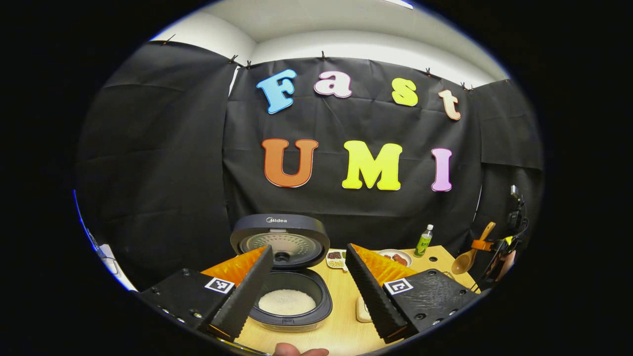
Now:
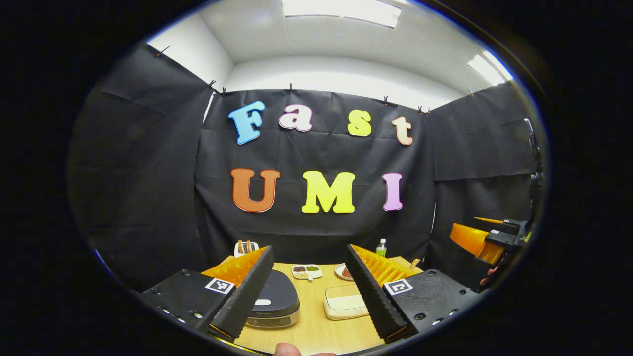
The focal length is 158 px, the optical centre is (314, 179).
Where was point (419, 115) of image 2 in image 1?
[463, 91]
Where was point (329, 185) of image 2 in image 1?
[374, 157]
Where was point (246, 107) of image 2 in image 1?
[275, 75]
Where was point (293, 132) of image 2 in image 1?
[332, 98]
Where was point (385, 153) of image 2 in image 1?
[434, 126]
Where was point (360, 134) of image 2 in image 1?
[406, 103]
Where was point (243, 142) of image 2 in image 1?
[274, 111]
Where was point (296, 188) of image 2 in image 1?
[337, 159]
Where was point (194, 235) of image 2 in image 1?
[220, 213]
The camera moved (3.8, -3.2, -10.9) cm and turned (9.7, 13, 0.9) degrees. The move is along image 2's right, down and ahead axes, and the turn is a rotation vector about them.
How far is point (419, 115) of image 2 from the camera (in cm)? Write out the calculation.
Match in image 1: (463, 91)
Lens distortion: too large to triangulate
Depth by eye ≈ 104.5 cm
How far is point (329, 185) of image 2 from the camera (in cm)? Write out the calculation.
Match in image 1: (374, 157)
Lens distortion: small
With the camera's turn undone = (374, 157) rotated by (-9.7, -13, -0.9) degrees = (335, 184)
Parallax in x = 335 − 329 = 6 px, too small to triangulate
Depth by eye ≈ 94.4 cm
